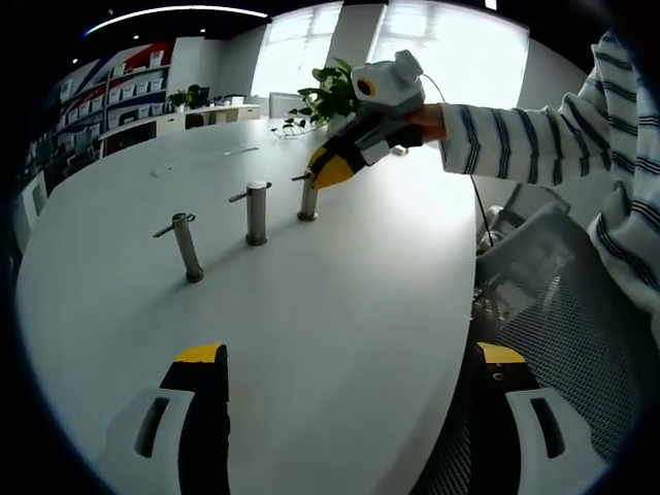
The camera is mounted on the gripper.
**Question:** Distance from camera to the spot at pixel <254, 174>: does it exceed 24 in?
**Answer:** No

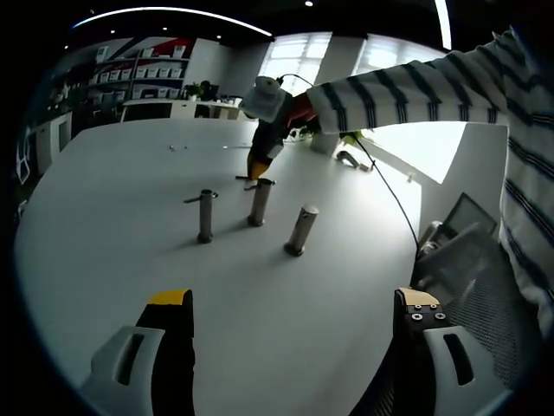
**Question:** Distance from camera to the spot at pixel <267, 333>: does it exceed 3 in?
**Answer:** Yes

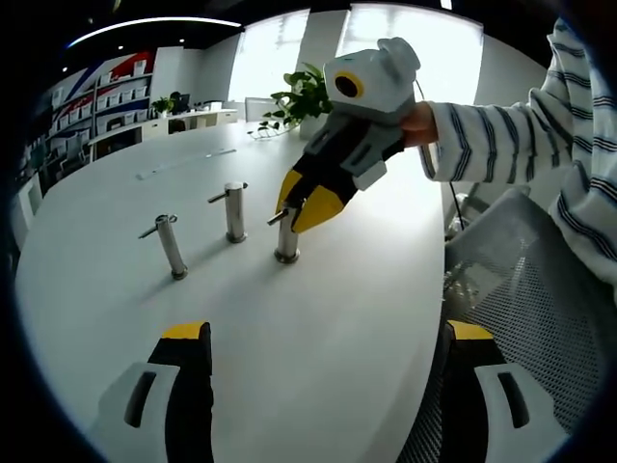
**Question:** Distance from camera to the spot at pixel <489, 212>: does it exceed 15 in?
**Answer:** No

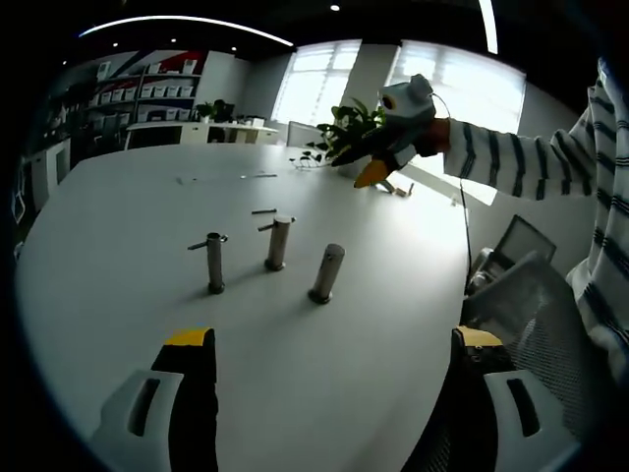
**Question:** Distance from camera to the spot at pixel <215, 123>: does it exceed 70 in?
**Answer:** Yes

